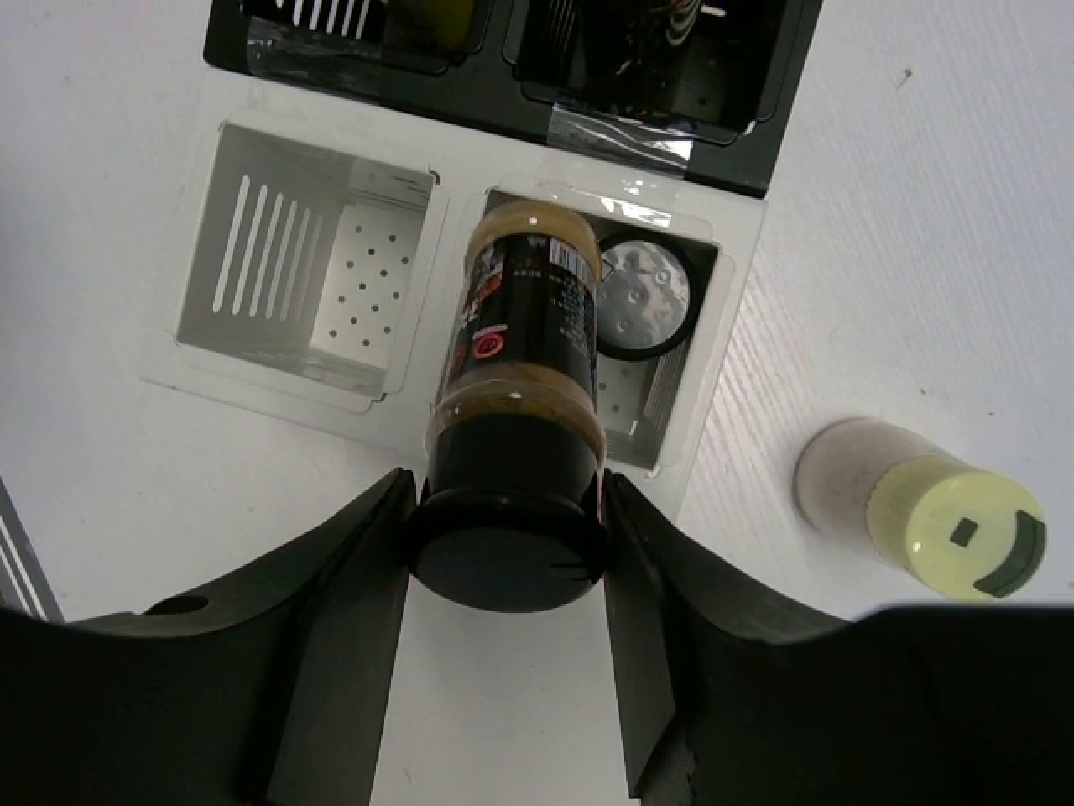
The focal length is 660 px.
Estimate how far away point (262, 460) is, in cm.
35.9
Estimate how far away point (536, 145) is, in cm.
20.6
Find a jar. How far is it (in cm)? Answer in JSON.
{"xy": [505, 533], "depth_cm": 12.0}
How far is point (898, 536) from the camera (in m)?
0.233
